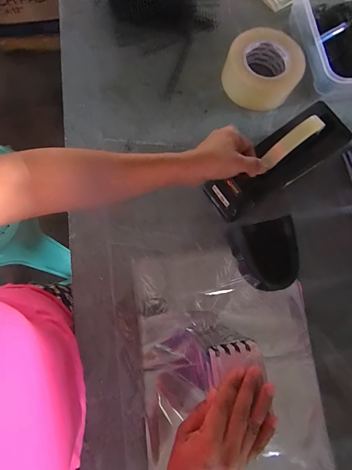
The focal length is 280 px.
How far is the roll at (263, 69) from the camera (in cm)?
51.2
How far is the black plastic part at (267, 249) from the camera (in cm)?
43.2
